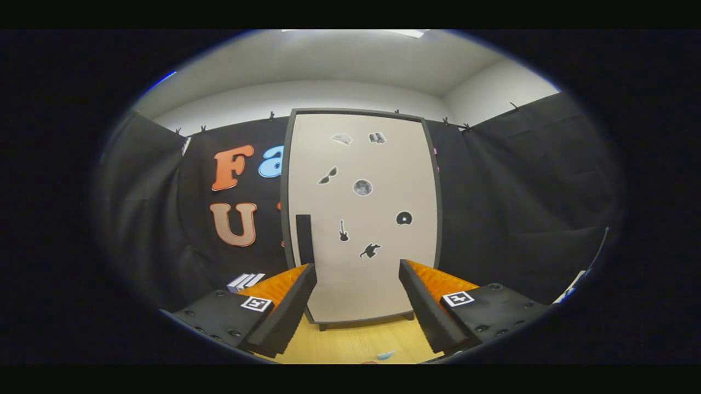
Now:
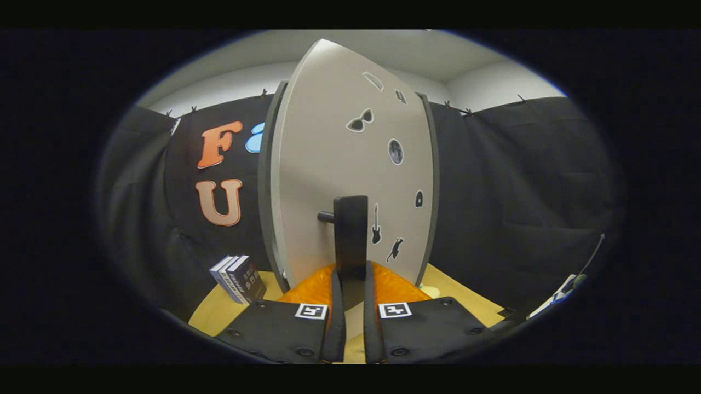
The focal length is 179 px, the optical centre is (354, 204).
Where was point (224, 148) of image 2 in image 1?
[238, 171]
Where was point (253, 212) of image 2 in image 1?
[268, 234]
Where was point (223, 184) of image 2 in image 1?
[238, 206]
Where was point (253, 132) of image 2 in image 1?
[265, 157]
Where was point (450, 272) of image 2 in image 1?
hidden
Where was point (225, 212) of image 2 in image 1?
[240, 234]
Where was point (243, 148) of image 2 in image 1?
[257, 172]
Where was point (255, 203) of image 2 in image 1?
[270, 226]
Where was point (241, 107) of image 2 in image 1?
[250, 130]
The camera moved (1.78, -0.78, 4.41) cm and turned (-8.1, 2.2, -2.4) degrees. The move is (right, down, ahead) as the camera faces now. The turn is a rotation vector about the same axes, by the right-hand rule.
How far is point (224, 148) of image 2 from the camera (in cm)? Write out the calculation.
Same point in image 1: (238, 171)
Lens distortion: too large to triangulate
Depth by eye ≈ 72.1 cm
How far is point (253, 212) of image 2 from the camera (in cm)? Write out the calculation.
Same point in image 1: (268, 234)
Lens distortion: too large to triangulate
Depth by eye ≈ 77.2 cm
